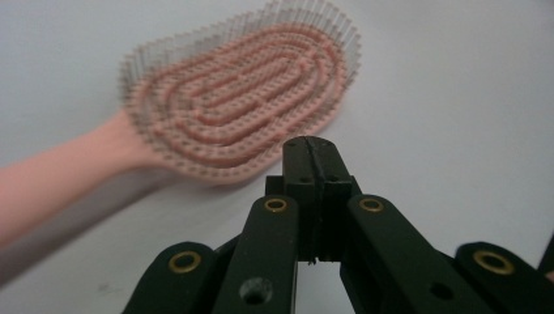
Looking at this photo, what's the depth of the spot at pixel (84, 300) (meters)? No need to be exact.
0.10 m
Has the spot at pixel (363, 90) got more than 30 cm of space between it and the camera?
No
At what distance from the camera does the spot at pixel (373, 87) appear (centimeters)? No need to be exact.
19 cm
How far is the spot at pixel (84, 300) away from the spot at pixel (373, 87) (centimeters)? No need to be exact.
19 cm
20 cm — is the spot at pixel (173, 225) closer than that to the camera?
Yes
